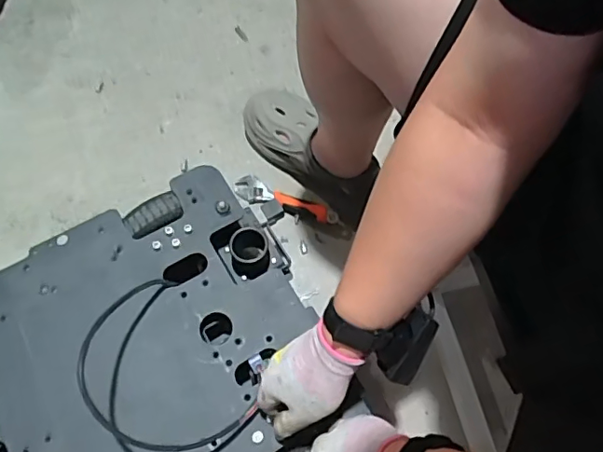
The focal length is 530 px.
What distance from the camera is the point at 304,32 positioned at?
0.50 metres

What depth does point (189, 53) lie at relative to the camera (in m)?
0.98

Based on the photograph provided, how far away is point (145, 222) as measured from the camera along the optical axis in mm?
700

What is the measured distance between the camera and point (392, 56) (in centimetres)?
46.7

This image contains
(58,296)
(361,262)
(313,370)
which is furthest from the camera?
(58,296)

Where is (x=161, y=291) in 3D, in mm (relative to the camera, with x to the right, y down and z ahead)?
(-175, 81, 657)

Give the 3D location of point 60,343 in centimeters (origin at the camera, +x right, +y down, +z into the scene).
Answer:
(-28.8, 14.0, 62.9)

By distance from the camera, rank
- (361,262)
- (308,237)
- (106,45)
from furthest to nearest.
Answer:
(106,45)
(308,237)
(361,262)

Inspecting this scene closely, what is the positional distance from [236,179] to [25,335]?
1.373ft

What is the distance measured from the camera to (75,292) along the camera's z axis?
25.65 inches

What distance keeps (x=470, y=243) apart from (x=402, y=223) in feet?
0.19

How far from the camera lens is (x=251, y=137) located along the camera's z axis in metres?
0.94

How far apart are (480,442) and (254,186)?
1.705 feet

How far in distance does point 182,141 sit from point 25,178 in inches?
10.86

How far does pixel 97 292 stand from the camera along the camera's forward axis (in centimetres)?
65.6

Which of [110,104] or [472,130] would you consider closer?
[472,130]

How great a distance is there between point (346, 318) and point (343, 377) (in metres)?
0.07

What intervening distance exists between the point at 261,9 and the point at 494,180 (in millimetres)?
792

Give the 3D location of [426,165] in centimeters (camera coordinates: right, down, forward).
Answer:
(9.7, -4.7, 40.8)

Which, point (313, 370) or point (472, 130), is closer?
point (472, 130)

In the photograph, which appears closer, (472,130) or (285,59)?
(472,130)

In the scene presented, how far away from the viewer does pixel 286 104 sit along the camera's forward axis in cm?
88.5

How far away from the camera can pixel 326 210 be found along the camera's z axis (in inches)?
34.24
